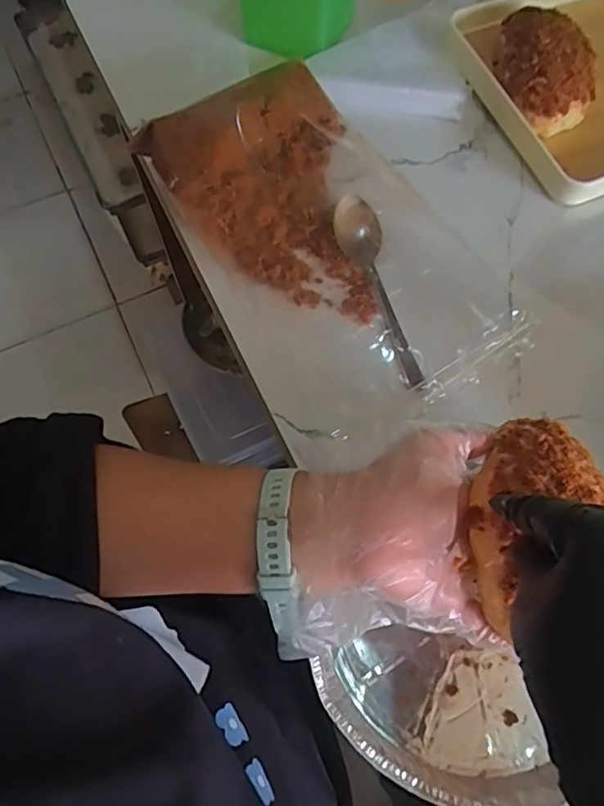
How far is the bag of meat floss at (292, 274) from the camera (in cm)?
45.0
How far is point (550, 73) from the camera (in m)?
0.507
